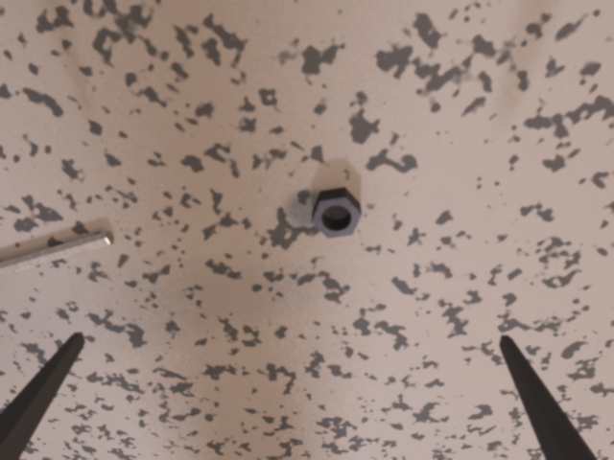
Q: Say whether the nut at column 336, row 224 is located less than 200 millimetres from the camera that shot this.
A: yes
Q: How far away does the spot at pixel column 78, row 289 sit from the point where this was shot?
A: Depth: 164 millimetres.
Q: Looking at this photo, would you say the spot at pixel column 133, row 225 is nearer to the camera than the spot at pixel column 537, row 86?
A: no
